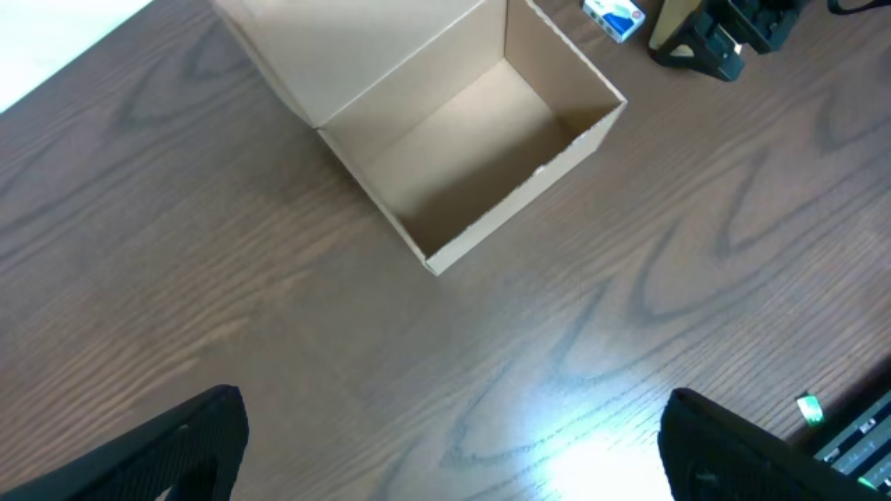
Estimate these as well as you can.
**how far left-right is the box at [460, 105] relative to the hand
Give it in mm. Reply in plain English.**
The side-to-side move that centers the gripper on the box at [460, 105] is 11 millimetres to the right.

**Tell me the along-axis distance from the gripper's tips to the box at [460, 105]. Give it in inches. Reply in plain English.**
To be level with the box at [460, 105], the gripper must still advance 15.4 inches.

